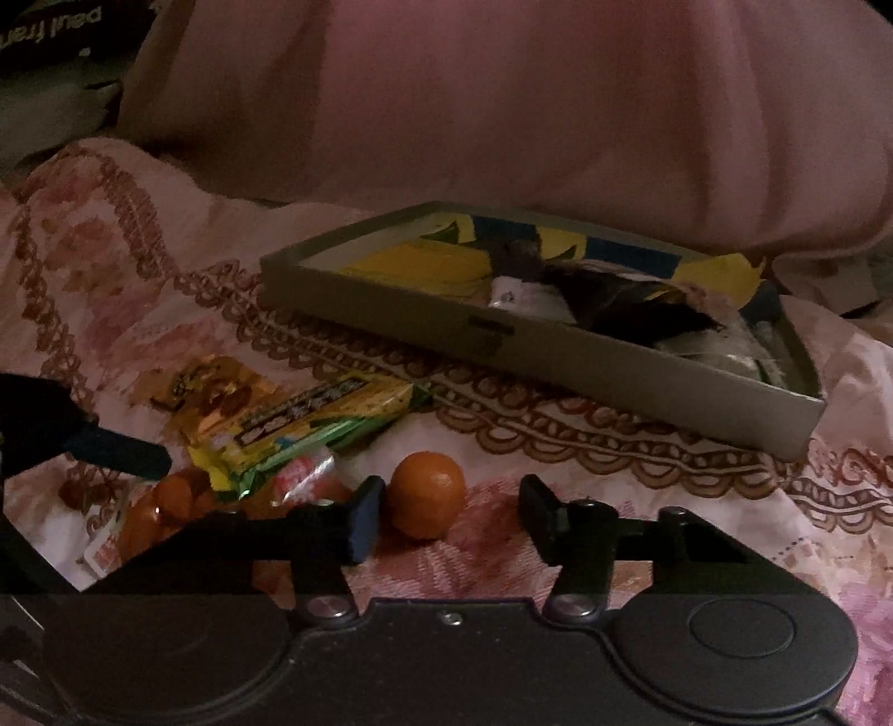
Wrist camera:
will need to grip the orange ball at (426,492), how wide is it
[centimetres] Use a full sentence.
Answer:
To fit around the orange ball at (426,492), the fingers should spread 2.7 centimetres.
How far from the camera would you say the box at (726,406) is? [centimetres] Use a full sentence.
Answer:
The camera is separated from the box at (726,406) by 15.3 centimetres.
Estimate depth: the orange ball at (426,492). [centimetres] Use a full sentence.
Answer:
The depth of the orange ball at (426,492) is 14.0 centimetres.
